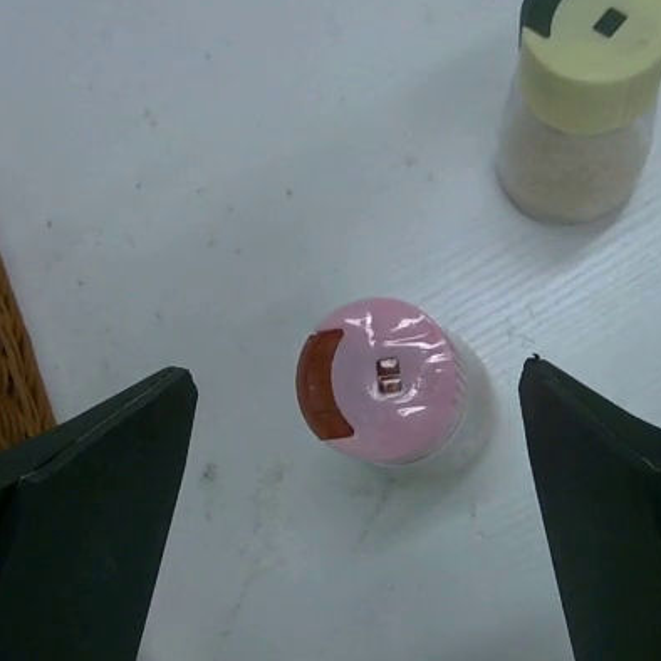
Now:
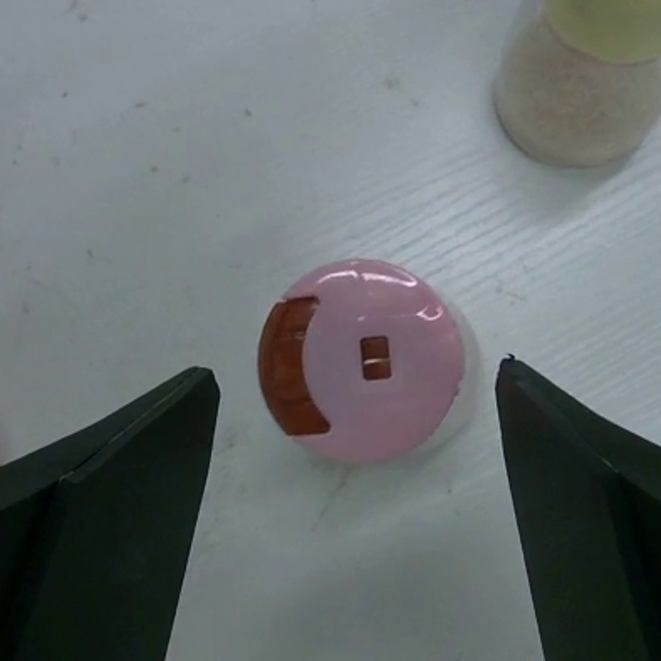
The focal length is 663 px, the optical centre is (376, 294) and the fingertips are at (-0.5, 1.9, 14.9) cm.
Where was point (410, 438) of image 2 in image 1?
[419, 440]
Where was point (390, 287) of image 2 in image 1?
[401, 319]
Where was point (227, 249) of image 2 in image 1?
[273, 307]
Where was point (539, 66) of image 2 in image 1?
[529, 142]
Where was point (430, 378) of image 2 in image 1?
[436, 391]
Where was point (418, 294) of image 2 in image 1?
[424, 324]
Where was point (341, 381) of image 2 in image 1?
[362, 395]
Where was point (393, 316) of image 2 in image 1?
[403, 340]
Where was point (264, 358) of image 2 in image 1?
[301, 381]
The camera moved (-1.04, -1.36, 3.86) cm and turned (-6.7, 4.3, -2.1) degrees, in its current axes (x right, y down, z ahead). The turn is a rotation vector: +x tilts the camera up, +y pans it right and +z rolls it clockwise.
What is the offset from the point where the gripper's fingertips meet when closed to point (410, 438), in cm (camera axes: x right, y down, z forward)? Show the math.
Match in image 1: (419, 440)
Lens distortion: small
With the camera's turn undone = (419, 440) rotated by (6.7, -4.3, 2.1) degrees = (365, 361)
Disparity in y = 361 - 438 = -77 px
Pixels from centre = 361 - 294 = 67 px
Depth = (focal length · move down - pixels from centre · move ahead) / disparity = (663 · (-1.36) - 67 · 3.86) / (-77) = (-901.68 - 258.62) / (-77) = -1160.3 / (-77) = 15.1 cm
Right of the camera = (x - centre x) · depth / focal length = (410 - 376) · 15.1 / 663 = 0.8 cm
Down from the camera = (y - centre y) · depth / focal length = (438 - 294) · 15.1 / 663 = 3.3 cm
From the fingertips = (right, down, depth) - fingertips = (0.8, 3.3, 15.1) - (-0.5, 1.9, 14.9) = (1.3, 1.4, 0.2) cm
Between the fingers? maybe
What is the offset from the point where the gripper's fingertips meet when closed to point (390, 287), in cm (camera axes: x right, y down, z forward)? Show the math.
Match in image 1: (401, 319)
Lens distortion: small
With the camera's turn undone = (401, 319) rotated by (6.7, -4.3, 2.1) degrees = (352, 241)
Disparity in y = 241 - 287 = -46 px
Pixels from centre = 241 - 294 = -53 px
Depth = (focal length · move down - pixels from centre · move ahead) / disparity = (663 · (-1.36) - (-53) · 3.86) / (-46) = (-901.68 - (-204.58)) / (-46) = -697.1 / (-46) = 15.2 cm
Right of the camera = (x - centre x) · depth / focal length = (390 - 376) · 15.2 / 663 = 0.3 cm
Down from the camera = (y - centre y) · depth / focal length = (287 - 294) · 15.2 / 663 = -0.2 cm
From the fingertips = (right, down, depth) - fingertips = (0.3, -0.2, 15.2) - (-0.5, 1.9, 14.9) = (0.8, -2.1, 0.3) cm
Between the fingers? no
